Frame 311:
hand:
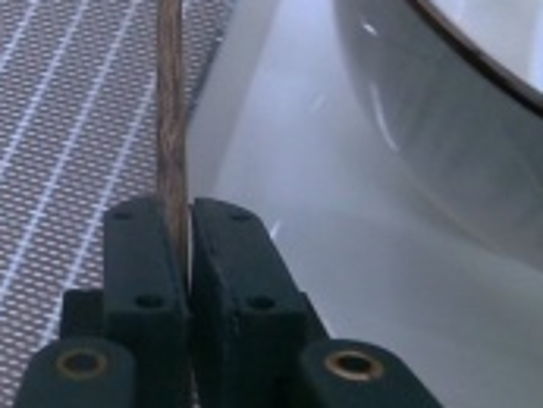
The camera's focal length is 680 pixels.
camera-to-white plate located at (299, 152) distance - 0.157m.
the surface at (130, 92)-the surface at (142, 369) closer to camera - The surface at (142, 369).
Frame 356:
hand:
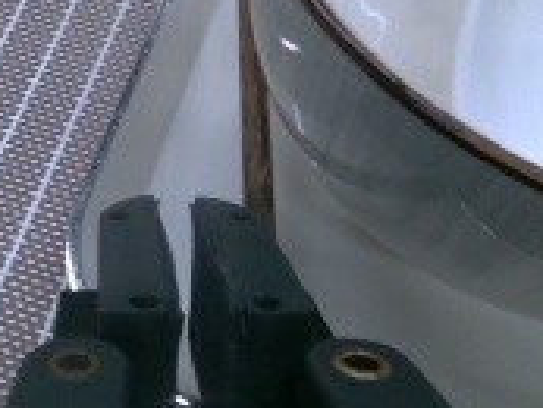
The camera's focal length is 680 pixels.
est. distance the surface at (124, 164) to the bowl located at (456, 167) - 0.084m.
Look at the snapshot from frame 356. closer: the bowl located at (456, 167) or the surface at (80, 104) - The bowl located at (456, 167).
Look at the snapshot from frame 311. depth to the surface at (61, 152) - 0.152m.
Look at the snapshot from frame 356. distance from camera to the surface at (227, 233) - 0.092m.
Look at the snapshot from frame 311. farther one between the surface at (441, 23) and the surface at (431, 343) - The surface at (431, 343).
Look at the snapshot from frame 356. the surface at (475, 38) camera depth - 0.131m.
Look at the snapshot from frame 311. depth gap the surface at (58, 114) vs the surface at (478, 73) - 0.068m.
